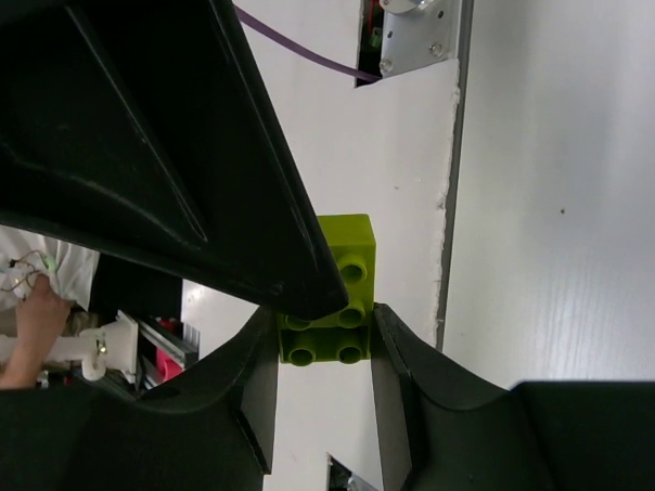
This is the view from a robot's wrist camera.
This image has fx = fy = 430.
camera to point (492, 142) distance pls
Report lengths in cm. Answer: 33.6 cm.
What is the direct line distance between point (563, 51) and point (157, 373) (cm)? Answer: 94.1 cm.
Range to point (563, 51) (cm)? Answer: 29.6 cm.
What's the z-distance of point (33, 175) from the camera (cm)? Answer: 8.6 cm.
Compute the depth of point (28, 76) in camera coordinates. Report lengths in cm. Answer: 8.0 cm.
